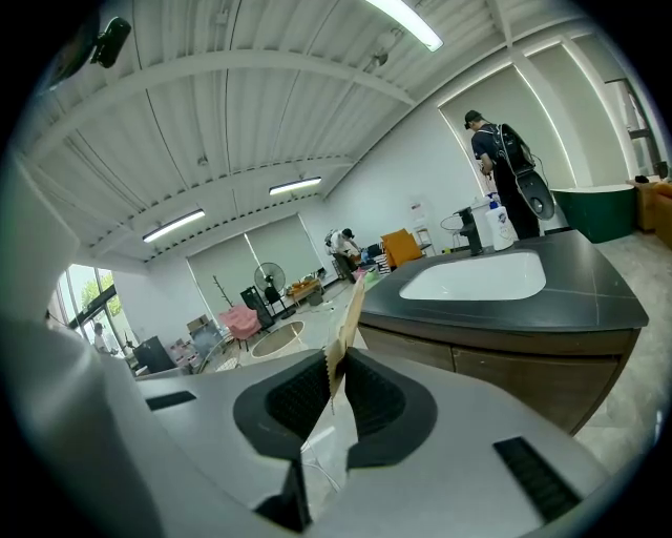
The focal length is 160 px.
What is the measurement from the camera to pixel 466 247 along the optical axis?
247.0 centimetres

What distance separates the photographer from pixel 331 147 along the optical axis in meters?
2.84

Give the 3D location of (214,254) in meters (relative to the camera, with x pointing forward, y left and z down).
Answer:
(3.739, 3.477, -0.449)

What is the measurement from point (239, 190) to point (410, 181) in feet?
11.72

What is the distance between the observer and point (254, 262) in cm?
427.8

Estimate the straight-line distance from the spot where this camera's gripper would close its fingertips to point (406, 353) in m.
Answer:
0.50

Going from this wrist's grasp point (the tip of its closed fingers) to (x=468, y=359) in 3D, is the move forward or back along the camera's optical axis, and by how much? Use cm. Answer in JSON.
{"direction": "forward", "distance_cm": 18.8}

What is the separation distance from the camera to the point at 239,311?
3245 millimetres

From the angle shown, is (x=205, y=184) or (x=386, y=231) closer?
(x=205, y=184)

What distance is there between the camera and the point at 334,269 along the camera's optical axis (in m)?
5.42

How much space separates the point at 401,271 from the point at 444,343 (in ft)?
1.66

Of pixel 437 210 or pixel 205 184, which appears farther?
pixel 437 210

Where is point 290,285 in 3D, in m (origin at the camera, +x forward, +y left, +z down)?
(4.707, 1.498, 0.443)

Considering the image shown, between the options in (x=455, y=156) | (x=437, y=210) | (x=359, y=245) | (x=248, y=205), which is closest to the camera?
(x=455, y=156)

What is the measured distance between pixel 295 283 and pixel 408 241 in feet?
10.87

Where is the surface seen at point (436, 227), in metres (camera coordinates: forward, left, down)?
(2.821, -1.944, -0.870)

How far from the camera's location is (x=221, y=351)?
3060 mm

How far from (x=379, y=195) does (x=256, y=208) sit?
11.112 feet

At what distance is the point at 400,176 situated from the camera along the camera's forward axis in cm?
293.2

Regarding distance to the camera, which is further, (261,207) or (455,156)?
(261,207)

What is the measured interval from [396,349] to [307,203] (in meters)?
5.37

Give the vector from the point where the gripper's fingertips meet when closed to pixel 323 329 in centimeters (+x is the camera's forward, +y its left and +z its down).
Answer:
(228.0, 23.3, 86.7)

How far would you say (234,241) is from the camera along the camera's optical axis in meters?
4.02

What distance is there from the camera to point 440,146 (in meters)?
2.07

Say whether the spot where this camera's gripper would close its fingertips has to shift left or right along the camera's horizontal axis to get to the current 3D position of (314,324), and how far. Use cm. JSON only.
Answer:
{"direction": "left", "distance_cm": 43.6}

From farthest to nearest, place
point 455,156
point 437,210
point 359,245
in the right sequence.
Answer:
point 359,245, point 437,210, point 455,156

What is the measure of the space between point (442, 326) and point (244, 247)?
492.3cm
